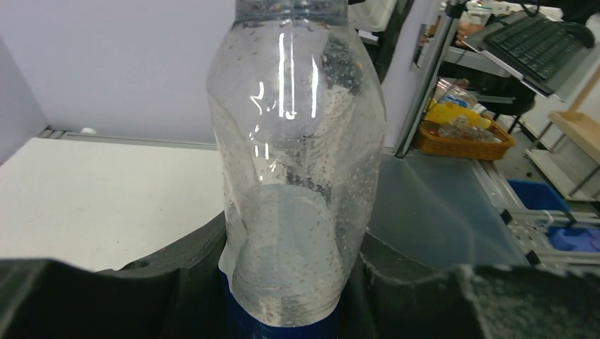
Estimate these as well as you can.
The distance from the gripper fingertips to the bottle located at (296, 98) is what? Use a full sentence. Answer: Measured at the fingertips, my distance to the bottle located at (296, 98) is 9.2 cm.
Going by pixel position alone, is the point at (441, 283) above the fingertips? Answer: No.
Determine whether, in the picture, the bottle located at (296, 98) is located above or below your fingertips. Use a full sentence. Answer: The bottle located at (296, 98) appears above the fingertips in the picture.
